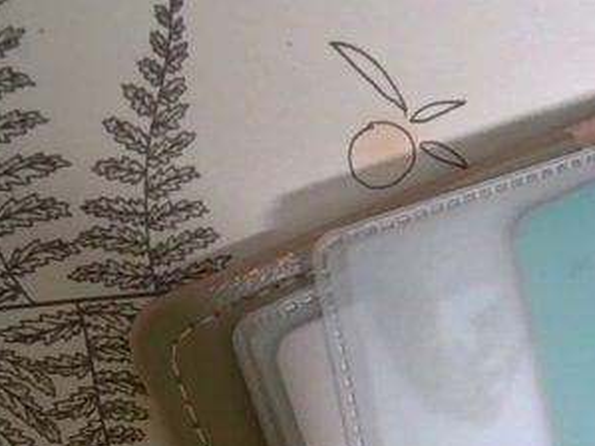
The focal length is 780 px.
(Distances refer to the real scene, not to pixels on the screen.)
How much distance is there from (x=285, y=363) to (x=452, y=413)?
0.076 ft

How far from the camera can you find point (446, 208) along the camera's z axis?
9.1cm

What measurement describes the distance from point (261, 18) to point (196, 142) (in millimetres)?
14

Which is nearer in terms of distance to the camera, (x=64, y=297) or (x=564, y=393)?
(x=64, y=297)

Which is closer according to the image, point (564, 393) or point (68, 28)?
point (68, 28)

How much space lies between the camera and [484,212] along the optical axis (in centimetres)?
9.2

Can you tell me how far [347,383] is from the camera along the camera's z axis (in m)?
0.09

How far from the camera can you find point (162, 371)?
85 mm

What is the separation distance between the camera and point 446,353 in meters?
0.09

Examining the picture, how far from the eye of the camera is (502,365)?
9.6cm

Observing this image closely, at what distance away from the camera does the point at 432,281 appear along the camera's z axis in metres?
0.09

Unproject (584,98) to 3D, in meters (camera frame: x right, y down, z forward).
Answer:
(0.036, -0.016, 0.100)

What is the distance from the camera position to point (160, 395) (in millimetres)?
85

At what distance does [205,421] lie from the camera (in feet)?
0.29

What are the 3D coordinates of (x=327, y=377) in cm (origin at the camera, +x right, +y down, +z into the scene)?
(0.3, 1.8, 8.8)

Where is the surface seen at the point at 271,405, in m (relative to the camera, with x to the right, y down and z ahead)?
(-0.003, 0.021, 0.087)

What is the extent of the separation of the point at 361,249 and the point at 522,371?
1.10 inches

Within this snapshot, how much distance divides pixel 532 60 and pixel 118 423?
0.07 m

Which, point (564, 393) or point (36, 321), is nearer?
point (36, 321)

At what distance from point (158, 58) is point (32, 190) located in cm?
1.8
